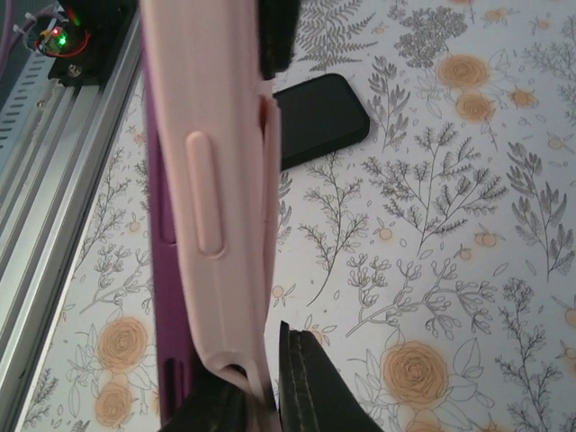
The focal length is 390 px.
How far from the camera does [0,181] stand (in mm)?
356

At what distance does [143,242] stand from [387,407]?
0.22 m

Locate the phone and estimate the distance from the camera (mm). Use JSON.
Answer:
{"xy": [164, 225], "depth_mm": 58}

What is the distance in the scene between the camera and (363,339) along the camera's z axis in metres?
0.26

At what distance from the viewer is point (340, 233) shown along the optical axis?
0.29m

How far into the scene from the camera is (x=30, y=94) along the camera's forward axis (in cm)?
40.9

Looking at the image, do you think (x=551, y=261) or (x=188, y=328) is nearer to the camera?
(x=188, y=328)

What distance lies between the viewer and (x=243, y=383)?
6.7cm

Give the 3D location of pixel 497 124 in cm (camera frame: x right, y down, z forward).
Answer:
(16.7, -7.3, 32.2)

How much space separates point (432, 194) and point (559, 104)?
0.13m

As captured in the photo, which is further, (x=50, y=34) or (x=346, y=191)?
(x=50, y=34)

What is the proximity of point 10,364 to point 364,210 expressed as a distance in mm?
295

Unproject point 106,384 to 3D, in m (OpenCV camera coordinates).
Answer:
(-0.129, 0.120, 0.263)

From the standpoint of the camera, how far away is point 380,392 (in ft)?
0.80

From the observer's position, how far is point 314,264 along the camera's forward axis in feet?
0.94

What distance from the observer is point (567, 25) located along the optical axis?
1.178 ft

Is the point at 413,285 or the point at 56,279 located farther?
the point at 56,279

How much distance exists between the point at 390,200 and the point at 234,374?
25.5cm
